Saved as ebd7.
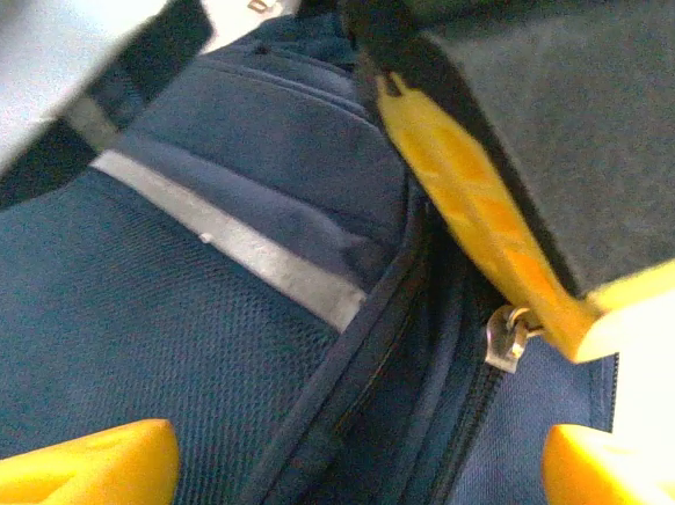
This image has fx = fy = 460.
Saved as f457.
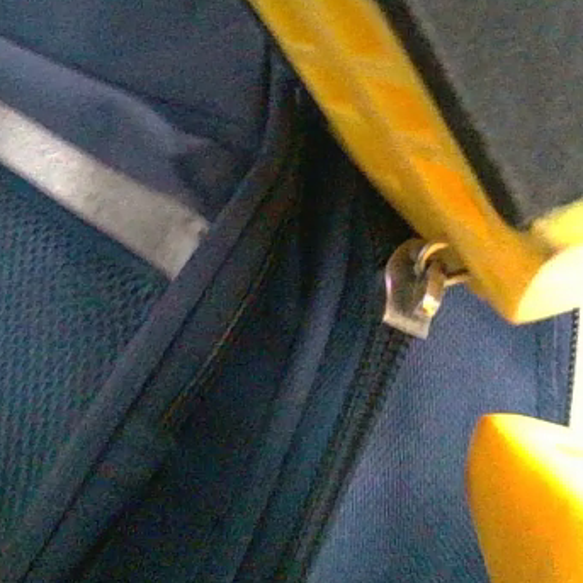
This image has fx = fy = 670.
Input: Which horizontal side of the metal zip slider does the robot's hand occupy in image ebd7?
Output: left
